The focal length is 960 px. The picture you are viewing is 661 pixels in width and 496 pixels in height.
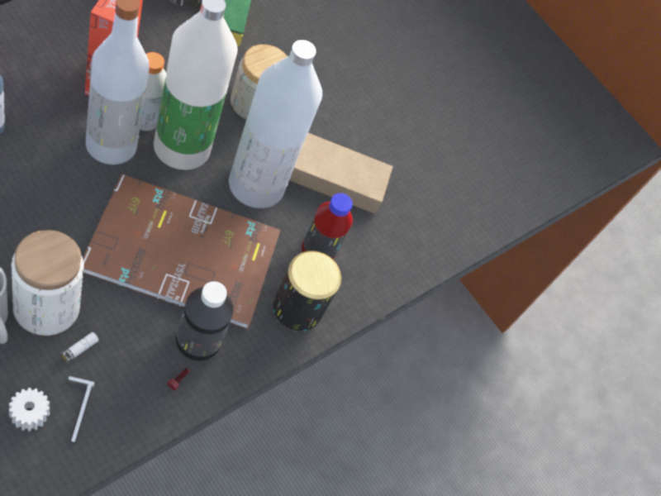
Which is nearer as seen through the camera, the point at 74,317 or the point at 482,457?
the point at 74,317

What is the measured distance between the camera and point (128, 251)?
4.431 feet

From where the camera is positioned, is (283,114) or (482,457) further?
(482,457)

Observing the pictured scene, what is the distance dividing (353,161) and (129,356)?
1.555 feet

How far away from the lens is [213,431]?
6.753 ft

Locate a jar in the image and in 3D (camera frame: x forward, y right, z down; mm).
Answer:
(46, 282), at (1157, -344, 42)

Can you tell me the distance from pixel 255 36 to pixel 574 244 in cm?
84.6

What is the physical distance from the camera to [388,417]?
2183 mm

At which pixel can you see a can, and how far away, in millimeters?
(306, 291), 1281 millimeters

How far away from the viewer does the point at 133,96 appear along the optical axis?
51.62 inches

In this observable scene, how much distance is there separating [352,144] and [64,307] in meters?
0.574

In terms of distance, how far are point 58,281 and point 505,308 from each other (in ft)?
4.581

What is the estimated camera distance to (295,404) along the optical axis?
7.019 feet

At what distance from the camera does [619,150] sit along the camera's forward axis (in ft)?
5.678

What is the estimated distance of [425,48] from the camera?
1.734 metres

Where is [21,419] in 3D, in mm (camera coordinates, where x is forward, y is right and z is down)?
(1182, -382, 212)

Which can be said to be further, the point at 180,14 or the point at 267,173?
the point at 180,14

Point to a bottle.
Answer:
(329, 226)

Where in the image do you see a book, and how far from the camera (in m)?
(179, 247), 1.375 m

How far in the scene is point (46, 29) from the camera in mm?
1530

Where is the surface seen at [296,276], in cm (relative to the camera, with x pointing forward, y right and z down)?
(128.9, -4.6, 3.8)
